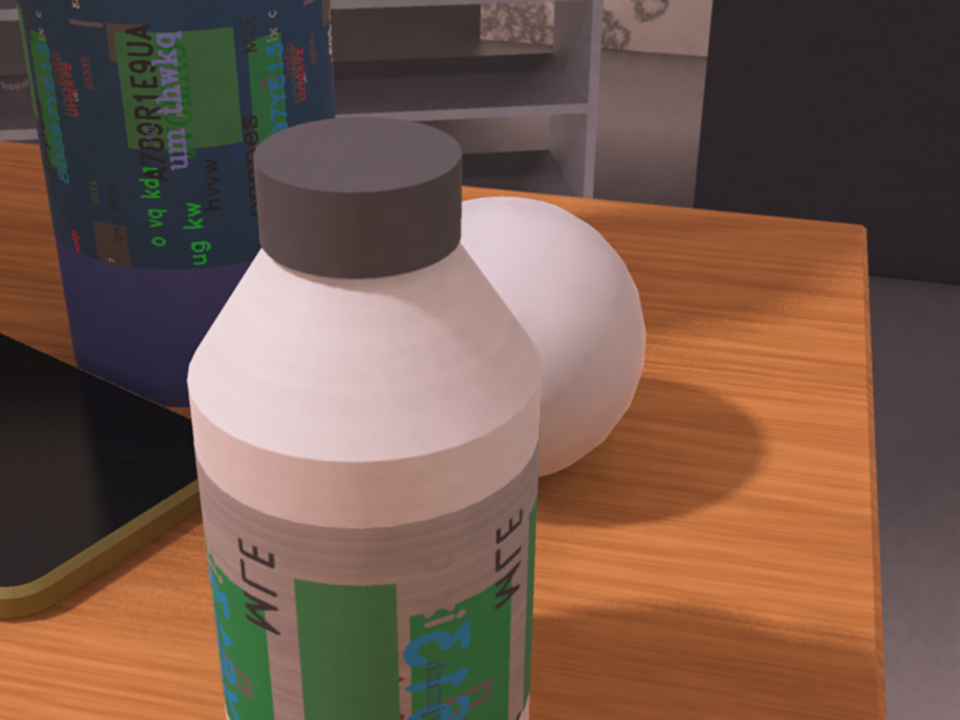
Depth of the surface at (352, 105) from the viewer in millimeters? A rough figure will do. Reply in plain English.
The surface at (352, 105) sits 1597 millimetres from the camera.

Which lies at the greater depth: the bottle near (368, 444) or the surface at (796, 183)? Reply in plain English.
Of the two, the bottle near (368, 444) and the surface at (796, 183), the farther is the surface at (796, 183).

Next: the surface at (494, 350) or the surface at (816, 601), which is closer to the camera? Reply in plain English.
Of the surface at (816, 601) and the surface at (494, 350), the one nearer the lens is the surface at (494, 350).

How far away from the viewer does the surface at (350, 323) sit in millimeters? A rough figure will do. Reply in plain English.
The surface at (350, 323) sits 189 millimetres from the camera.

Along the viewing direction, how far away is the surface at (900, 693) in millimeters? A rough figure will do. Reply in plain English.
From where the picture was taken, the surface at (900, 693) is about 1150 millimetres away.

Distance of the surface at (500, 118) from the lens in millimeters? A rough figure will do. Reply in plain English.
The depth of the surface at (500, 118) is 2394 millimetres.

